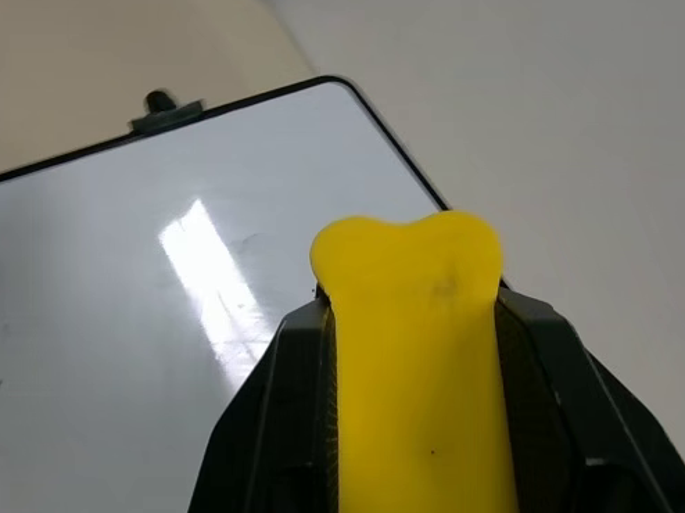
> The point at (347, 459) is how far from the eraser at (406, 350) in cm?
2.0 cm
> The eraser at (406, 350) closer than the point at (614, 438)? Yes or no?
no
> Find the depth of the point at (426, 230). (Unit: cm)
10.4 cm
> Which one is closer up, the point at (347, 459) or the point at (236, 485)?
the point at (236, 485)
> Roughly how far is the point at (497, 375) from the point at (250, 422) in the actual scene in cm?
4.1 cm
